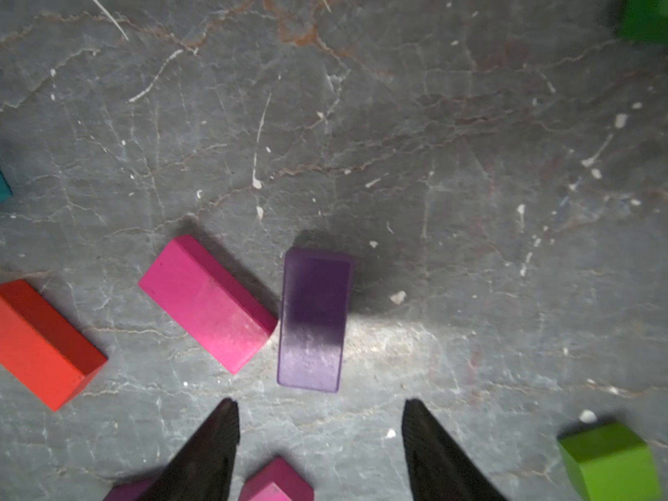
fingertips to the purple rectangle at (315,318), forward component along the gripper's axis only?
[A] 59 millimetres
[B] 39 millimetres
B
